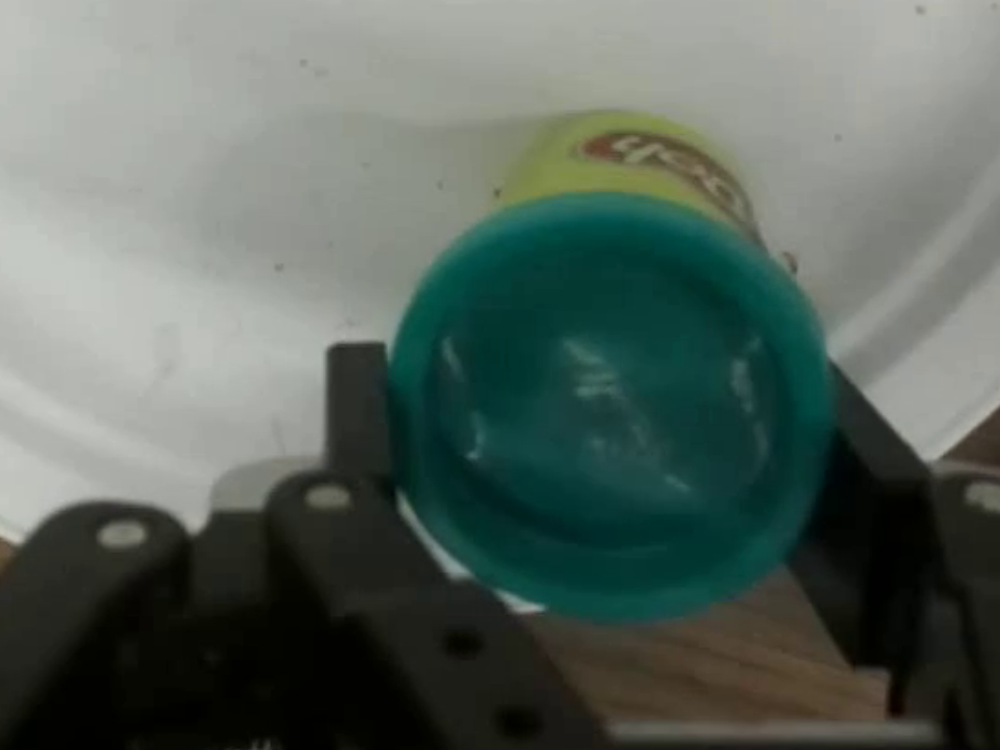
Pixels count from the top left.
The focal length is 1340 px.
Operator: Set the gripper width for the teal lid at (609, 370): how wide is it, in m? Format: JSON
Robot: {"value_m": 0.047}
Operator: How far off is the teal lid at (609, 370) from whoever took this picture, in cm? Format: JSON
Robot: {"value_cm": 15.0}
